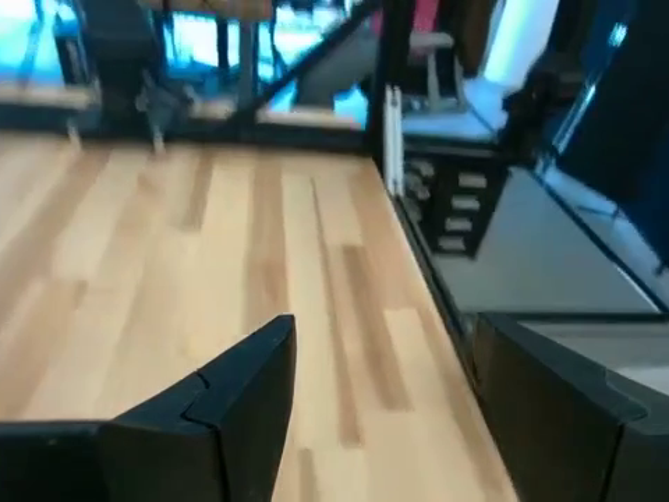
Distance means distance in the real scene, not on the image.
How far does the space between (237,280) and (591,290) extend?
6.656ft

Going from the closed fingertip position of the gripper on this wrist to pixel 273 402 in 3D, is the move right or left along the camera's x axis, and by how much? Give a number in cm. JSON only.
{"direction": "left", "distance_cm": 2.3}

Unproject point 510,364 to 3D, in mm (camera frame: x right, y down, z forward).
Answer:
(34, 22, 86)

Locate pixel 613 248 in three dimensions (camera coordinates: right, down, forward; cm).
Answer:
(148.3, -1.1, 235.4)

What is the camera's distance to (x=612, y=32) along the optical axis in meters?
2.485

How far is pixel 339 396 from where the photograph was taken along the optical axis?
0.342m

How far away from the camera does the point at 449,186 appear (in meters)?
0.740

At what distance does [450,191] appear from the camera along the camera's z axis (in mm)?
745

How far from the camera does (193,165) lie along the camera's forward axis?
0.606 m

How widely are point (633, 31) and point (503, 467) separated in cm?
286.0

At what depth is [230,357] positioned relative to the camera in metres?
0.081

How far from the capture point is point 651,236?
234.2 cm

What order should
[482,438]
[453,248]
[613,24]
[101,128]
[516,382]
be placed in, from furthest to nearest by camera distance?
[613,24]
[453,248]
[101,128]
[482,438]
[516,382]

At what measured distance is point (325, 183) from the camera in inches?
24.29

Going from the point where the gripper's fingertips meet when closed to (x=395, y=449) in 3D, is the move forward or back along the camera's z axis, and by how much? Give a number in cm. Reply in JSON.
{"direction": "forward", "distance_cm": 20.4}

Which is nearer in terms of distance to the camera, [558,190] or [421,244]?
[421,244]

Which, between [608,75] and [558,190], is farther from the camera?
[558,190]

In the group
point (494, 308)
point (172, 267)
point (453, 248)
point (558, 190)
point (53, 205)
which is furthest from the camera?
point (558, 190)

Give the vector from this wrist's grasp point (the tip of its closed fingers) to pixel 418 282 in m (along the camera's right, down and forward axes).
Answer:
(0.075, 0.013, 0.360)

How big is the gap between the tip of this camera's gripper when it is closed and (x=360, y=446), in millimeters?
233

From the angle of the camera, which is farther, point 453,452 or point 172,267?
point 172,267

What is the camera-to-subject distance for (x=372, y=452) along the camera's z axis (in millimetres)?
309

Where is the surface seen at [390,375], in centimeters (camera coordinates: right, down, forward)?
(4.6, 10.1, 36.5)

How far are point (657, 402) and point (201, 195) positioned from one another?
53.4 cm

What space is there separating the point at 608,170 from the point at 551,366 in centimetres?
304.3

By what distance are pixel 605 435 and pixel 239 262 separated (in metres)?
0.418

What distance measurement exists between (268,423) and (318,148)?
2.087 feet
